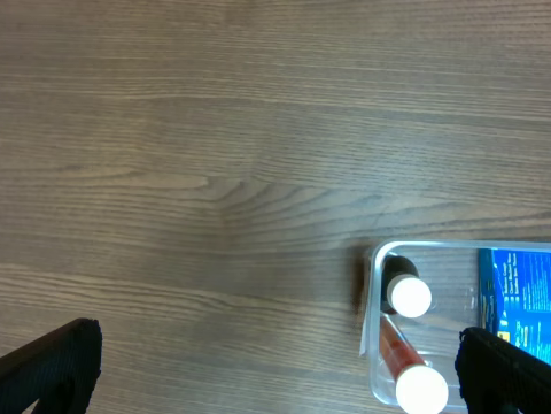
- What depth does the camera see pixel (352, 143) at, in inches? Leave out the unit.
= 15.7
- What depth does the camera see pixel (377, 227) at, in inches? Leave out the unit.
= 15.5
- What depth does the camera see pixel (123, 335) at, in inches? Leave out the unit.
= 15.9
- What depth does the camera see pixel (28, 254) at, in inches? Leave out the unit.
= 16.3
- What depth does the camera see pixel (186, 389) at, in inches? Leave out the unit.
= 15.6
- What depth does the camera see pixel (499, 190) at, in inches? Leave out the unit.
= 15.3
